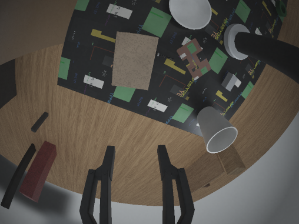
how far forward along the gripper's pointing direction is the bowl @ [190, 8] relative to the finger tips
Answer: 16.3cm ahead.
how far forward along the gripper's pointing direction is the block @ [229, 81] relative to the finger tips
Answer: 14.5cm ahead.
how far forward along the gripper's pointing direction is the card @ [194, 59] relative to the finger tips
Answer: 16.6cm ahead.
how far forward along the gripper's pointing direction is the box @ [133, 60] relative to the finger tips
Answer: 9.0cm ahead.
